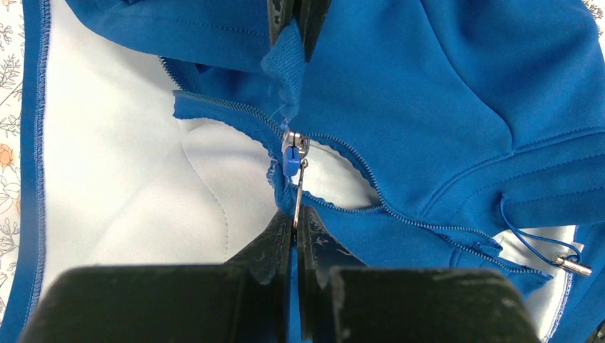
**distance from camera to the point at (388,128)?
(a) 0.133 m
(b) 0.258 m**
(b)

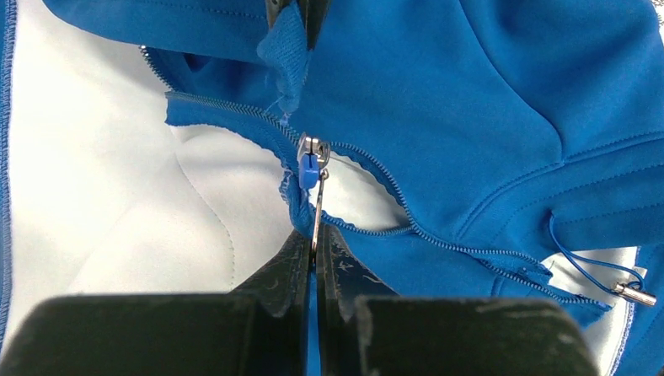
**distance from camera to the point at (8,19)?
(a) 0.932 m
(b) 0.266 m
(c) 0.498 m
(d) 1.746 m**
(b)

